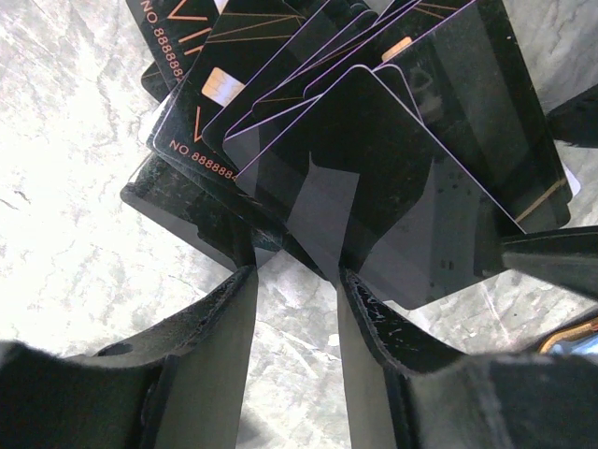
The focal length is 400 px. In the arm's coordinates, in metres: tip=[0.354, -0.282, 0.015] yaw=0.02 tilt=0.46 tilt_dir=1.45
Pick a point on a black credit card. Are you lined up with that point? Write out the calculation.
Black credit card: pixel (383, 208)
Where the gripper would land: (295, 268)
Error right in the image ≈ 0.027 m
Error up in the image ≈ 0.032 m
Image right, in the arm's axes = (cos(yaw), sin(yaw)) = (cos(0.02), sin(0.02)) = (1.000, 0.020)
Image up, in the arm's axes = (-sin(yaw), cos(yaw)) = (-0.020, 1.000)
Move = error right × image right + error up × image up = 0.027 × (1.000, 0.020) + 0.032 × (-0.020, 1.000) = (0.026, 0.033) m
Goal = tip + move = (0.354, -0.282) + (0.026, 0.033) = (0.380, -0.249) m
Length of the move = √(0.026² + 0.033²) = 0.042 m
Lined up (within 0.02 m)? 0.042 ≥ 0.02, so no
